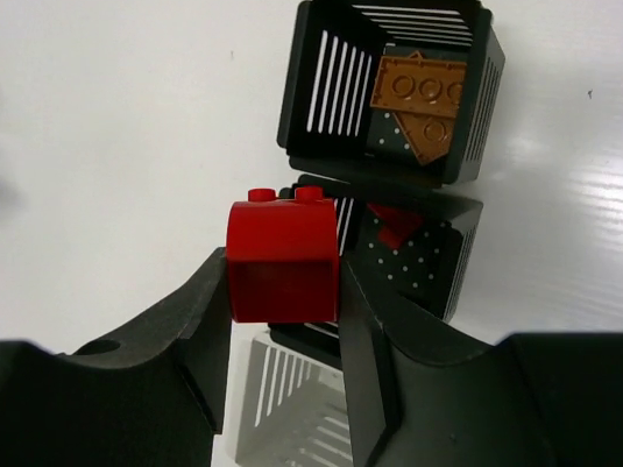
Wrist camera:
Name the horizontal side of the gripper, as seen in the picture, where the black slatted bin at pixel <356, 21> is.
Right

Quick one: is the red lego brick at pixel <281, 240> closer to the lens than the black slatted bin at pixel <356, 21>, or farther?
Closer

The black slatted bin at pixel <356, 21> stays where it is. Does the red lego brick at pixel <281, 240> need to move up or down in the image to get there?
Up

